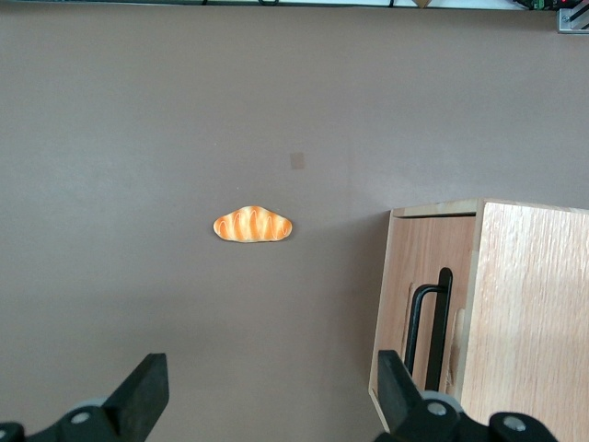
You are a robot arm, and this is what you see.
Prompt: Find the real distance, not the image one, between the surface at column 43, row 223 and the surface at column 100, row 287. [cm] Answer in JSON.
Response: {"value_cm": 16}

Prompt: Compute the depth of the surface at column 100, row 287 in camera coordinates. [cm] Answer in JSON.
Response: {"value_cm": 65}

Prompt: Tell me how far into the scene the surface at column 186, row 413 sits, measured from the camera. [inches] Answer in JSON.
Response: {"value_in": 26}

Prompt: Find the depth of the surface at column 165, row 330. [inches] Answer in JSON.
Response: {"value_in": 26}

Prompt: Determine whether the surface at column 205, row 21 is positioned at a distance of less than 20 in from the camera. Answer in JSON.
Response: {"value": false}

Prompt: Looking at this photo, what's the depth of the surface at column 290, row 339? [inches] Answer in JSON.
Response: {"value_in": 26}

